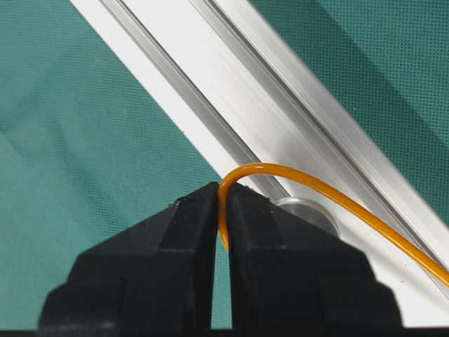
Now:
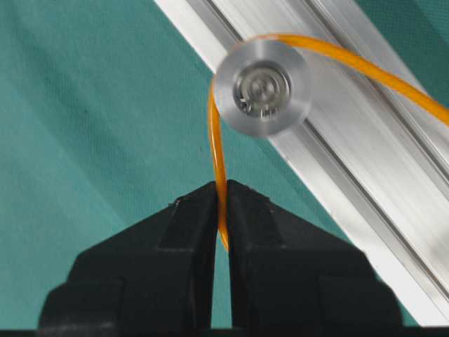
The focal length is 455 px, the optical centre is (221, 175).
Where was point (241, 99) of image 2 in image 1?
hidden
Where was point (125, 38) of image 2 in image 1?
[162, 162]
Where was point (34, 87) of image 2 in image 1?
[79, 204]
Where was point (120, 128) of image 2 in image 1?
hidden
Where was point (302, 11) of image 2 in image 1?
[325, 150]
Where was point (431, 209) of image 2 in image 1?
out of view
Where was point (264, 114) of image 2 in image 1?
hidden
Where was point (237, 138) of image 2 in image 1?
hidden
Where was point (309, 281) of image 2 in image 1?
on the gripper
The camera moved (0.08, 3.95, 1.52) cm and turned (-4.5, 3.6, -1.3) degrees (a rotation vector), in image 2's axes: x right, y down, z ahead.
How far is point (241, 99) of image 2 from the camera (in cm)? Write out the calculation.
In image 1: hidden, so can't triangulate
Estimated depth ≈ 15.1 cm
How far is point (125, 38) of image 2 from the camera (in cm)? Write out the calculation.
In image 1: (162, 162)
Lens distortion: small
Corrected for the turn = (162, 162) rotated by (4.5, -3.6, 1.3) degrees = (133, 124)
Parallax in y = 124 - 38 = 86 px
Pixels from centre = 124 - 175 = -51 px
Depth = (focal length · move down - pixels from centre · move ahead) / parallax = (455 · 3.95 - (-51) · 1.52) / 86 = (1797.25 - (-77.52)) / 86 = 1874.77 / 86 = 21.8 cm
